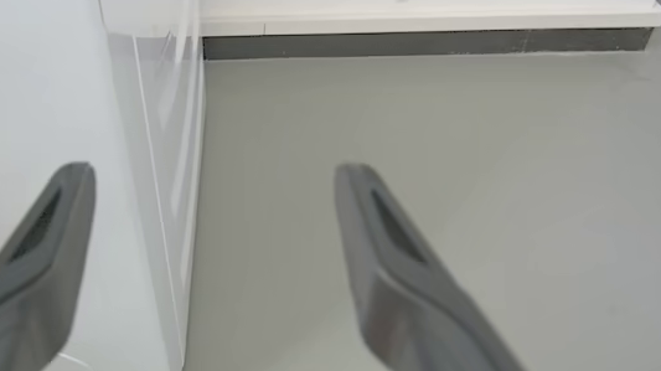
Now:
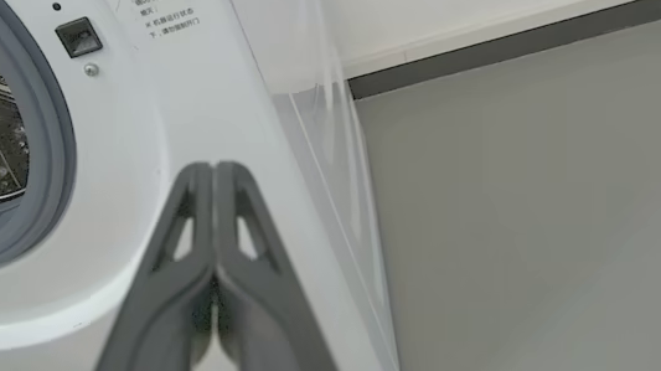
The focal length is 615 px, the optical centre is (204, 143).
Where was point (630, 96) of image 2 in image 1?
[457, 119]
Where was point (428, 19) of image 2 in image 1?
out of view
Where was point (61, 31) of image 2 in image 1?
out of view
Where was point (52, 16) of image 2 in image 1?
out of view
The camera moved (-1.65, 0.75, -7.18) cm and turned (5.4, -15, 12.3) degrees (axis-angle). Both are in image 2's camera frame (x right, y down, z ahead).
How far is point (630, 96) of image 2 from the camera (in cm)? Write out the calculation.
Same point in image 1: (457, 119)
Lens distortion: too large to triangulate
Depth by eye ≈ 80.4 cm
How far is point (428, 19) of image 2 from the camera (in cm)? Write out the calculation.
Same point in image 1: out of view, so can't triangulate
Depth by eye ≈ 94.3 cm
